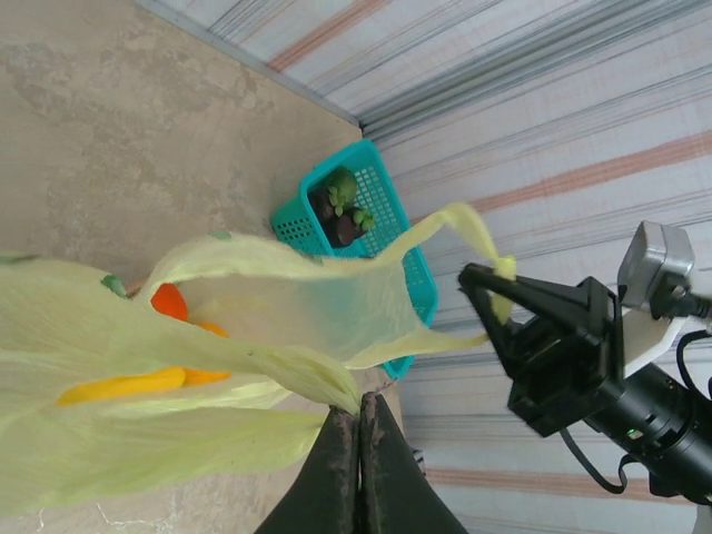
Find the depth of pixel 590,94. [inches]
30.2 inches.
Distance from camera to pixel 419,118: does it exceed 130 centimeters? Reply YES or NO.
NO.
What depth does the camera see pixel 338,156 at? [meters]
0.677 meters.
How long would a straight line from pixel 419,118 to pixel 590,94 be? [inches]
13.0 inches.
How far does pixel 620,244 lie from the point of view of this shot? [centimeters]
73.1 centimeters.
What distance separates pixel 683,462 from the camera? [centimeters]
26.1 centimeters.
